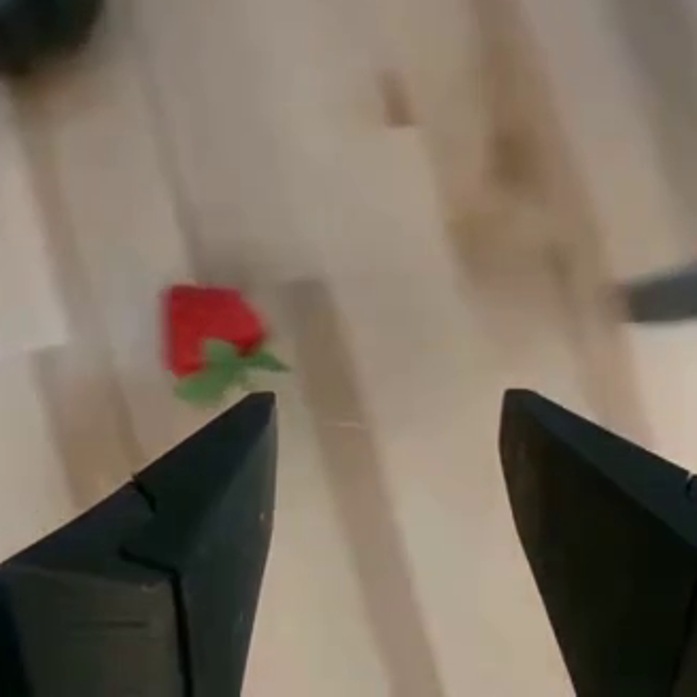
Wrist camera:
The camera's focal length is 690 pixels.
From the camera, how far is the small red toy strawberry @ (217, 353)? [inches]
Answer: 7.8 inches.
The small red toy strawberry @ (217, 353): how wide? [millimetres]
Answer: 30 millimetres.
